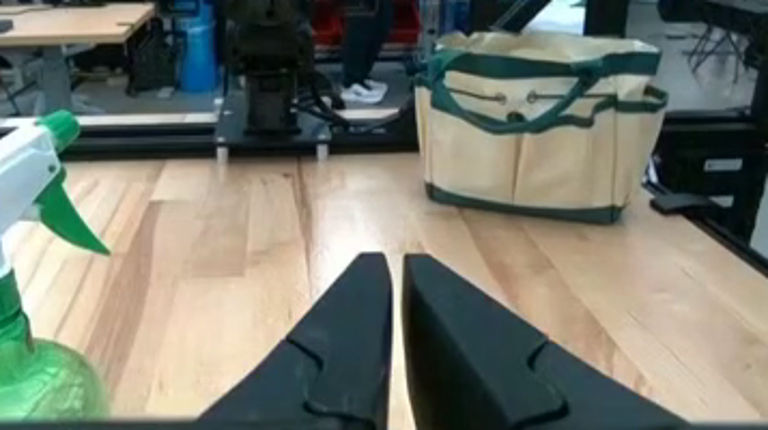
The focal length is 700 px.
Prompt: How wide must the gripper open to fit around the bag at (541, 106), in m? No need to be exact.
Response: 0.20 m

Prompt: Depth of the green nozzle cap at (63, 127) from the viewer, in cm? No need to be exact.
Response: 30 cm

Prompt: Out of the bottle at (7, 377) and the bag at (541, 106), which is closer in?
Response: The bottle

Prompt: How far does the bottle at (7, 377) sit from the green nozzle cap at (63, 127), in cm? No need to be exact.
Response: 10 cm

